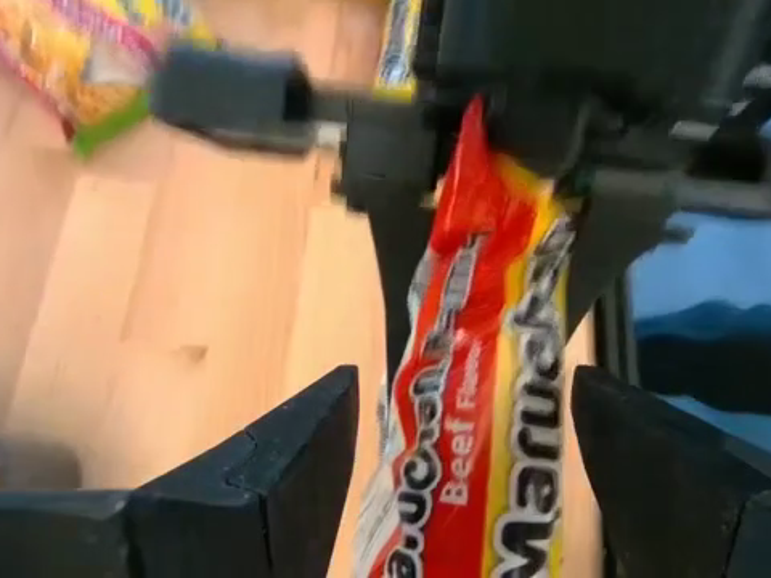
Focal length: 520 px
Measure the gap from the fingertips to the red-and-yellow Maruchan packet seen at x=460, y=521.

around 0.027m

